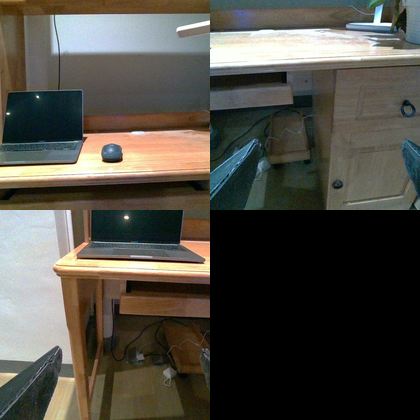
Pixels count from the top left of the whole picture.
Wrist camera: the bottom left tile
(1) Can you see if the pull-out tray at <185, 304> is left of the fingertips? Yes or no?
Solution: no
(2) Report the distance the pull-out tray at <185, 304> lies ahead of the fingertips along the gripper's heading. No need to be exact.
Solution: approximately 28 cm
